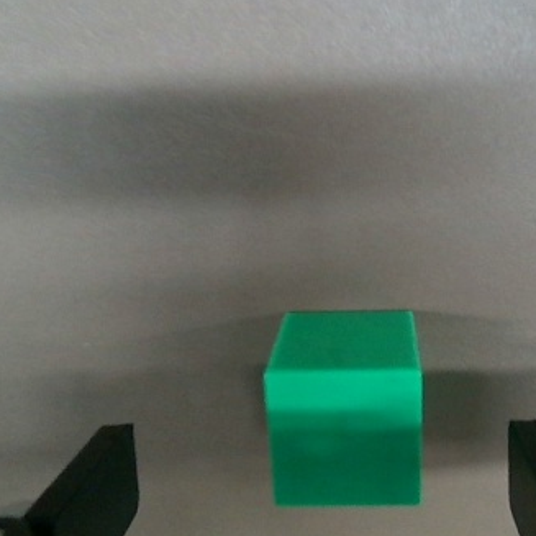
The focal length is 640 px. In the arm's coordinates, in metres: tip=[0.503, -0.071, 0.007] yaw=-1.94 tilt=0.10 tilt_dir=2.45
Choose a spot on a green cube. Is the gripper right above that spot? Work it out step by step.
Green cube: pixel (345, 376)
Spot straight below the gripper: (322, 433)
Error right in the image ≈ 0.008 m
Error up in the image ≈ 0.027 m
Image right, in the arm's axes = (cos(yaw), sin(yaw)) = (cos(-1.94), sin(-1.94)) = (-0.361, -0.933)
Image up, in the arm's axes = (-sin(yaw), cos(yaw)) = (0.933, -0.361)
Move = error right × image right + error up × image up = 0.008 × (-0.361, -0.933) + 0.027 × (0.933, -0.361) = (0.022, -0.017) m
Goal = tip + move = (0.503, -0.071) + (0.022, -0.017) = (0.525, -0.088) m
Length of the move = √(0.022² + (-0.017)²) = 0.028 m
Lined up (within 0.02 m)? 0.028 ≥ 0.02, so no
